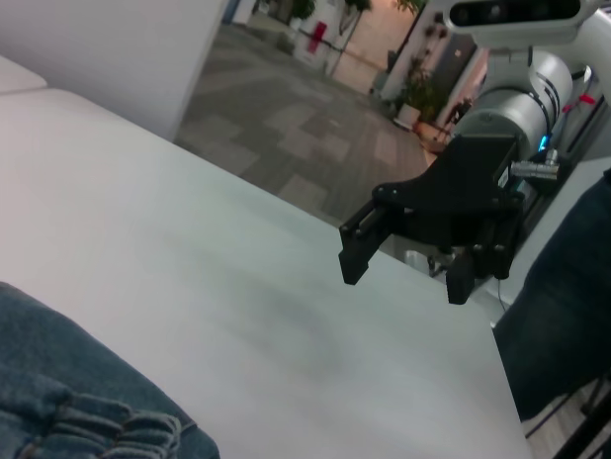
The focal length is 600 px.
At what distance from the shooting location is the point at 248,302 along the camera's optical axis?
0.478m

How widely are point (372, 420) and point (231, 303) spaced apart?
0.137 metres

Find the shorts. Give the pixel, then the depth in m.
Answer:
(71, 400), 0.279 m

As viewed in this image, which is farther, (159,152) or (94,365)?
(159,152)

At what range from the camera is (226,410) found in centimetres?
35.5

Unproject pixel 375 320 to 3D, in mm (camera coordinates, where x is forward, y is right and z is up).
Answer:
(551, 64, -83)

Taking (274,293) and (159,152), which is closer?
(274,293)

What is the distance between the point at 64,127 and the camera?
635 mm

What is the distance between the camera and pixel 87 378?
0.969 ft

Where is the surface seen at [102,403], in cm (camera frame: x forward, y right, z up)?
(27.8, -9.3, -8.0)

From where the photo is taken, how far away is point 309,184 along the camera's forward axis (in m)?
2.884

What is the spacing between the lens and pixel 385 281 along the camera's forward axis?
64.5 cm

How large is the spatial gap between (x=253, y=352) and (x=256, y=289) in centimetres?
9.1

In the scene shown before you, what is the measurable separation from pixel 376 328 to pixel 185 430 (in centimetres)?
28.0

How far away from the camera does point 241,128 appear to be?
323.0cm

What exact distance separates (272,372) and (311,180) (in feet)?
8.414

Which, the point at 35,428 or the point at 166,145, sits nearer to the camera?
the point at 35,428

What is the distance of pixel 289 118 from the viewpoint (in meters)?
3.925
